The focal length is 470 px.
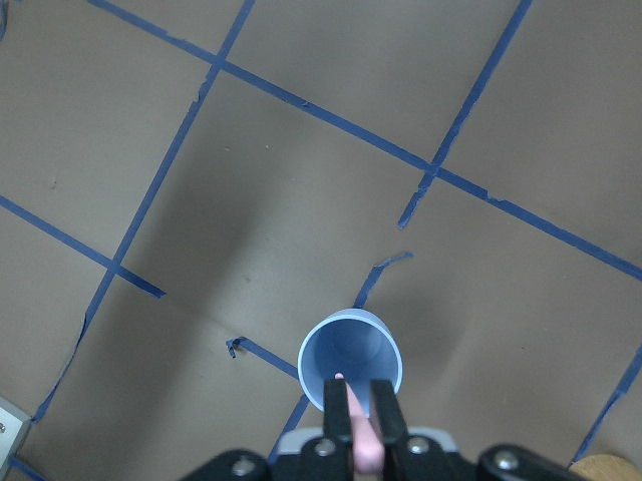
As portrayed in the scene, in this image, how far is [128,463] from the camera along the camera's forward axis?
485mm

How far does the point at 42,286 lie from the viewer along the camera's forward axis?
0.500 m

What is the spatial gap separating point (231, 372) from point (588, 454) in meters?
0.344

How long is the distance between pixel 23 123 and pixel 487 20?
0.490m

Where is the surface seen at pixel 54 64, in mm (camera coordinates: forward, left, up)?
(499, 288, 189)

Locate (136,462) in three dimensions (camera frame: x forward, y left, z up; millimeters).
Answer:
(484, 194, -231)

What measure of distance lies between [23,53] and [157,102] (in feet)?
0.551

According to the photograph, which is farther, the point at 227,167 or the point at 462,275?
the point at 227,167

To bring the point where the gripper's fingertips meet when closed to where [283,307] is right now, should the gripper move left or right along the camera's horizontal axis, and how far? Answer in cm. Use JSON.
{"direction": "left", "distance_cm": 5.1}

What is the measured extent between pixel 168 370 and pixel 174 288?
0.085 metres

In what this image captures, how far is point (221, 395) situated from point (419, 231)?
0.843ft

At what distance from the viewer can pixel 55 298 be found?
0.498m

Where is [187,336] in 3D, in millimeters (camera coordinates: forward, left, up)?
(478, 139, -98)

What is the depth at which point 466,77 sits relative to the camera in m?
0.439

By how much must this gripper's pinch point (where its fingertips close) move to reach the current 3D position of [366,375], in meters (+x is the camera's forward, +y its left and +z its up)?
(0.257, -0.027, -0.063)

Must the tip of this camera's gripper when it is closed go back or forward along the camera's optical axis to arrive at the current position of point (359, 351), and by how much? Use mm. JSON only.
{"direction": "forward", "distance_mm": 290}

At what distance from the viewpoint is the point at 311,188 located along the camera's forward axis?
460 mm

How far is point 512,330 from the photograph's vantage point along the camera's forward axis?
1.420 ft

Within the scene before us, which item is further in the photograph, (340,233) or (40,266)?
(40,266)

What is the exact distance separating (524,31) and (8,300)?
59.4cm

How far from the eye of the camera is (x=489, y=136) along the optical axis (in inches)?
17.19

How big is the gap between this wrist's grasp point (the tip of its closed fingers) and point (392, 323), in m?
0.294

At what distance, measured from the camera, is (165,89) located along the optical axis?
481 mm

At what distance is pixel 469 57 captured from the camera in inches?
17.28
